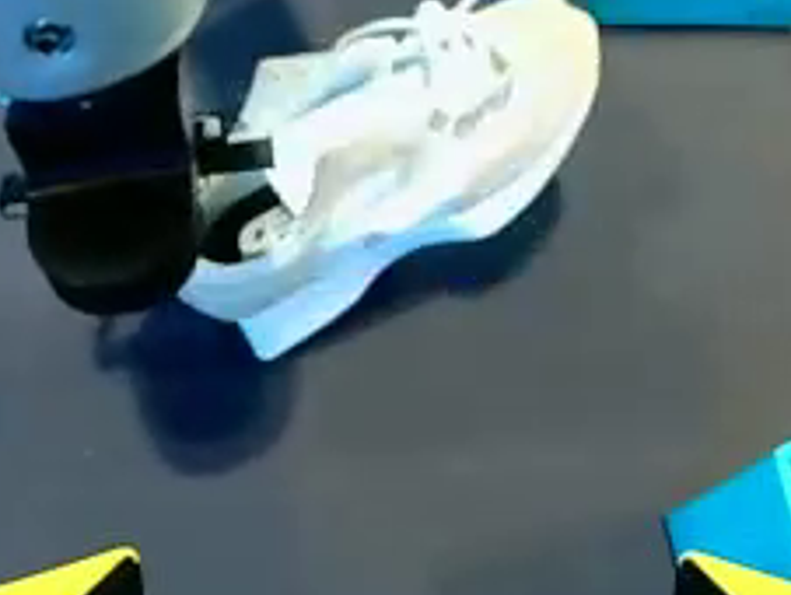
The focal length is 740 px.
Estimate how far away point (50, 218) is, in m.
0.26
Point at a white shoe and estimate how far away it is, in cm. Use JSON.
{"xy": [428, 138], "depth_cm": 37.8}
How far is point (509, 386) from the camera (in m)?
0.45
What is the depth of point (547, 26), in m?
0.41
